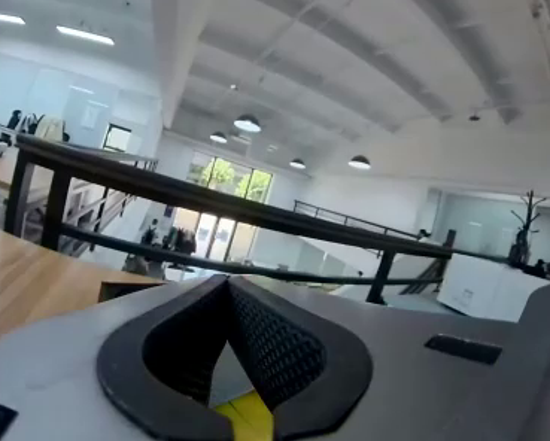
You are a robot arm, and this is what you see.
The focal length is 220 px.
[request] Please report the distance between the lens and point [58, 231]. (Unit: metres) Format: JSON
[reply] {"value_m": 0.472}
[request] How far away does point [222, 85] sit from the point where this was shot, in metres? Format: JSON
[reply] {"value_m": 4.842}
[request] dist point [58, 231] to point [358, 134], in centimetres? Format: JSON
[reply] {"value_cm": 716.7}
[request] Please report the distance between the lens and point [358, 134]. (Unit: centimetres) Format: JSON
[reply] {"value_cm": 639.9}
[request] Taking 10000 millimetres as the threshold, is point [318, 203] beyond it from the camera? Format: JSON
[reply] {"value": false}
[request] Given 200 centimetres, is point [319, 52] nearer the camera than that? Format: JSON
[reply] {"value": false}
